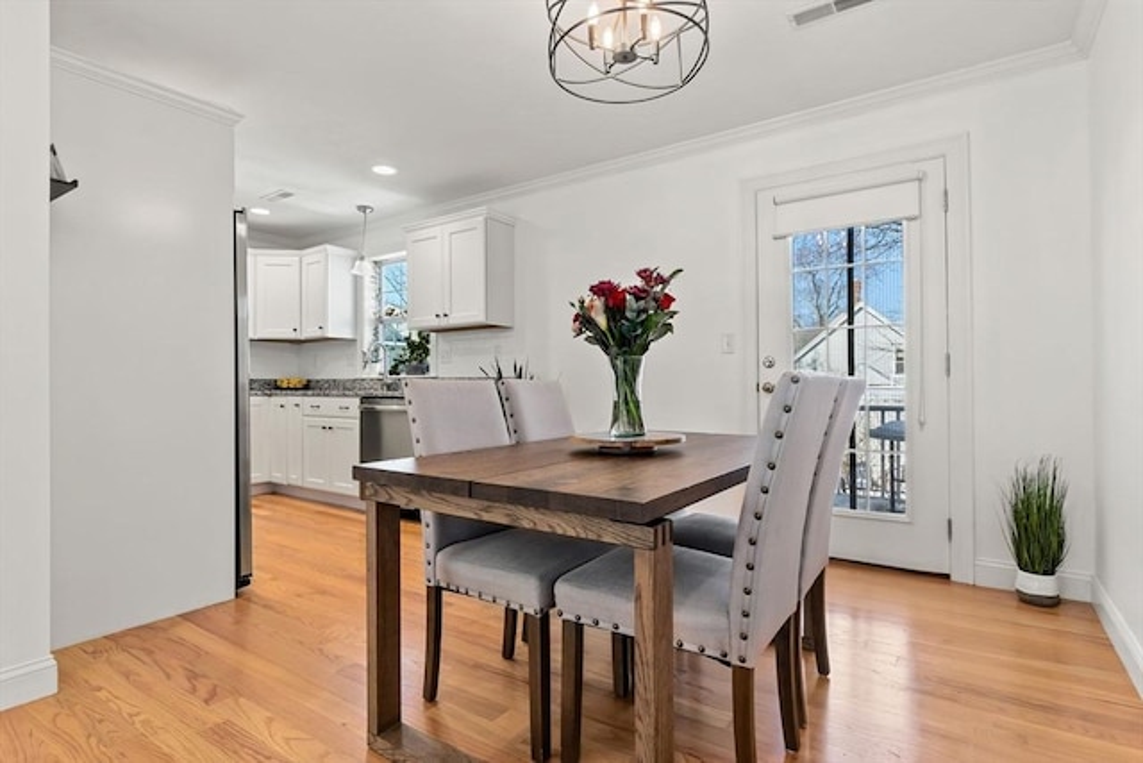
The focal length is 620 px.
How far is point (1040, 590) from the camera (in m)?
2.62
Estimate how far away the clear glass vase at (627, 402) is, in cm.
197.4
